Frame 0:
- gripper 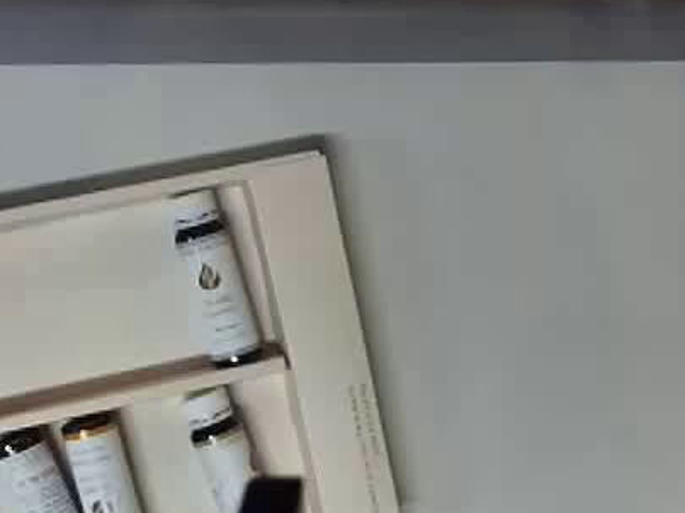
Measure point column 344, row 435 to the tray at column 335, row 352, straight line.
3.9 cm

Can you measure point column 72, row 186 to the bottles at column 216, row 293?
8.1 cm

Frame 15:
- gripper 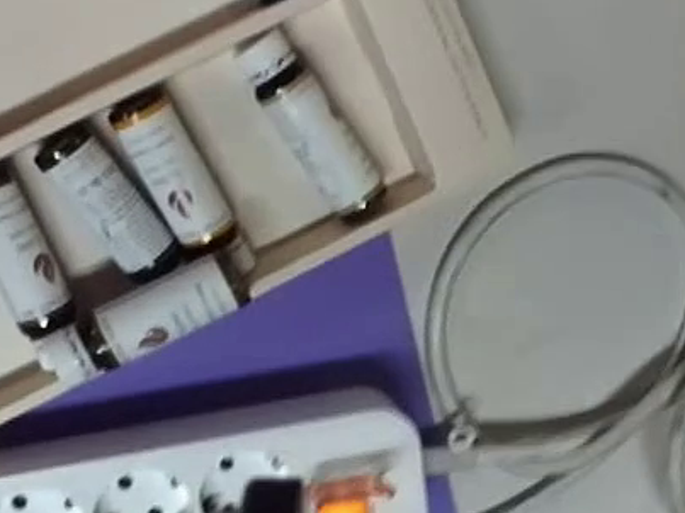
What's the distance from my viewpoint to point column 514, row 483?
57.1 cm

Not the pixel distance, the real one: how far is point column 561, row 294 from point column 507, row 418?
6.2 cm

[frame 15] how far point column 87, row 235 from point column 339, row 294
10.7 cm

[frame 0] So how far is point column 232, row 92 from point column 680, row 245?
23.4 cm

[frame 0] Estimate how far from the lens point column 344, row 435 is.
56.9 cm

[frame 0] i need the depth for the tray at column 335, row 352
56.8 cm

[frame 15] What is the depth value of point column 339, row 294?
53.6 cm

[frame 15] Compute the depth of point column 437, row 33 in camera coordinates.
49.7 cm

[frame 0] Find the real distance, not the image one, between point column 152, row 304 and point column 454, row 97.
17.3 cm

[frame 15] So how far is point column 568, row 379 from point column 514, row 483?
5.5 cm

